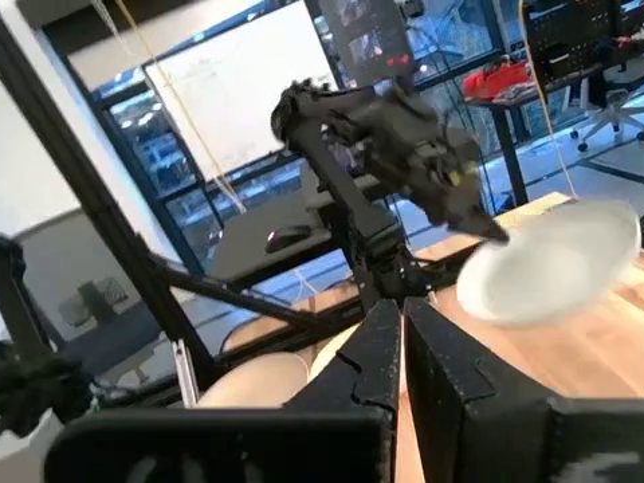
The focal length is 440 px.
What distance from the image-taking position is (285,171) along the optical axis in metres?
3.485

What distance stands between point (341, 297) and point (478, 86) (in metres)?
2.310

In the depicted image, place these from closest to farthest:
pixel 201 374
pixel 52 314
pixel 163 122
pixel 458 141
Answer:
1. pixel 458 141
2. pixel 201 374
3. pixel 52 314
4. pixel 163 122

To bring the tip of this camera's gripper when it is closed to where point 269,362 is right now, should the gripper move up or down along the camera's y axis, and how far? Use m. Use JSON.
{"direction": "down", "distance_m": 0.183}

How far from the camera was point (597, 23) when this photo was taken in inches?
80.62

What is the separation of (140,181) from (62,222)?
1419mm

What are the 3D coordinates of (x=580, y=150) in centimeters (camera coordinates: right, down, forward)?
(204.3, -71.7, 326.4)

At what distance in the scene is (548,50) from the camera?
207.9 cm

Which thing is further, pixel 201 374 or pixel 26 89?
pixel 201 374

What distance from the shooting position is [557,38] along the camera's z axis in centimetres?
206.0

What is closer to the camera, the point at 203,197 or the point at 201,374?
the point at 201,374

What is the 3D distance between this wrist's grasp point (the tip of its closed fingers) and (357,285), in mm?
736

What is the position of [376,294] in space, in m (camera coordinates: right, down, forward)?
(0.100, 0.095, 0.778)

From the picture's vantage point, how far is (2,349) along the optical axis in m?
0.720

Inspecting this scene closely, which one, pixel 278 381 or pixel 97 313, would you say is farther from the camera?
pixel 97 313

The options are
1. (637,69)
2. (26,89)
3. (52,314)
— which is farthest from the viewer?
(637,69)

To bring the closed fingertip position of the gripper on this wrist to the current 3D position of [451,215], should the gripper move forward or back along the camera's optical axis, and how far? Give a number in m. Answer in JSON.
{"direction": "forward", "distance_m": 0.406}

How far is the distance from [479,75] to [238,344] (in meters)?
2.519

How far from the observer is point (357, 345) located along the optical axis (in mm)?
78

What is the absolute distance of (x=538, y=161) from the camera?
3.386 m

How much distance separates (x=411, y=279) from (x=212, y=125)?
2.975m

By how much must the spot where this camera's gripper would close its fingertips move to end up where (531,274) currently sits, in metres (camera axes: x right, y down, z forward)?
(0.214, 0.018, 0.359)

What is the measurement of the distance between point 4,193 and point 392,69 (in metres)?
2.778

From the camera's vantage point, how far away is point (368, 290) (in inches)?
31.53

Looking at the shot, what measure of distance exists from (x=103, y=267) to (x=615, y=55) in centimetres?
292.7

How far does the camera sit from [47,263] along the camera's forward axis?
2.342 metres

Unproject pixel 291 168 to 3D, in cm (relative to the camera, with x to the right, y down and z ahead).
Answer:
(-22.7, -57.7, 347.4)
